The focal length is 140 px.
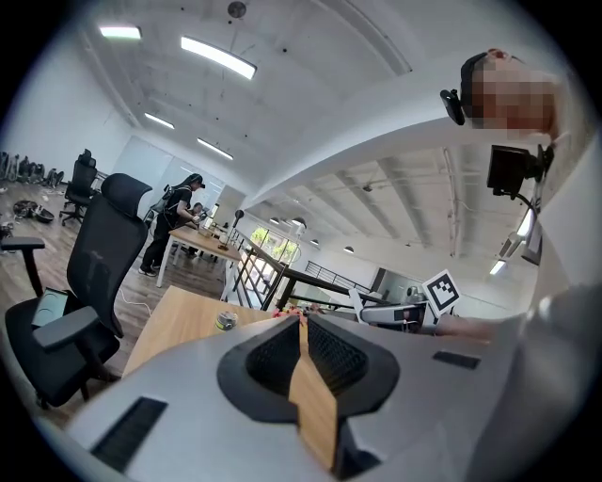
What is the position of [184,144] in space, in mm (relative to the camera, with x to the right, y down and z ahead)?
(-4018, -3339, 3405)

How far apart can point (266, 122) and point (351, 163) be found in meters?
3.085

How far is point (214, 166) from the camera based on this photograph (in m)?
4.221

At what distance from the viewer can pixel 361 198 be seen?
4.118m

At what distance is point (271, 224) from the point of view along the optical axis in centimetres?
672.6

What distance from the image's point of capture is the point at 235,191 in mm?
4945

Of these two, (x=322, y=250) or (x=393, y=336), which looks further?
(x=322, y=250)

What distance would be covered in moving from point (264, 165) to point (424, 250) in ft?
23.335

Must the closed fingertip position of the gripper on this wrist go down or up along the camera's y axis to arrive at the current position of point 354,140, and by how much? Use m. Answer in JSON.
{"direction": "up", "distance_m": 0.960}

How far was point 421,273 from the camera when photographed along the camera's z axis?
187.59 inches

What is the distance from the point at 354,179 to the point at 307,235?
4023mm

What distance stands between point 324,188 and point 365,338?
196.64 inches

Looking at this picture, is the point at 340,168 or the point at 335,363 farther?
the point at 340,168

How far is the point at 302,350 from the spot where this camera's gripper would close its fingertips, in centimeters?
67.7

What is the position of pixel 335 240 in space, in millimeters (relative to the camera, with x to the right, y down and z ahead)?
(1674, -111, 7297)

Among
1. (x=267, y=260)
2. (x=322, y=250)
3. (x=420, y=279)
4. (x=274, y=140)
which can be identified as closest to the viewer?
(x=267, y=260)

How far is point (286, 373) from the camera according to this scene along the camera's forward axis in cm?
7.8

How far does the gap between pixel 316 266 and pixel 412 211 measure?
486.1 cm

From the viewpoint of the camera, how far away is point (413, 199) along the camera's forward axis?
10.219 ft

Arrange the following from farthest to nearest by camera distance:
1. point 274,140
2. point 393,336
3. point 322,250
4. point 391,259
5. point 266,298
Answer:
point 322,250, point 391,259, point 274,140, point 266,298, point 393,336

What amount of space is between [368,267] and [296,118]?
250.66 inches

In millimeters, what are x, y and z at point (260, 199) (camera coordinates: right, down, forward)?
(-1298, -1313, 4075)

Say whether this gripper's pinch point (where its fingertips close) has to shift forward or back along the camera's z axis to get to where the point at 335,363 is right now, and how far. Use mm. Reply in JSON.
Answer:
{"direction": "back", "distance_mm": 40}

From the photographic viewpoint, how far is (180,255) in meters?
2.580

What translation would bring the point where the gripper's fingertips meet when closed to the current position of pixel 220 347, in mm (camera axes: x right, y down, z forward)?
(-50, 0, -53)

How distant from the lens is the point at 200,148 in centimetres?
389.2

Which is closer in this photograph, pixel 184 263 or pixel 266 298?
pixel 266 298
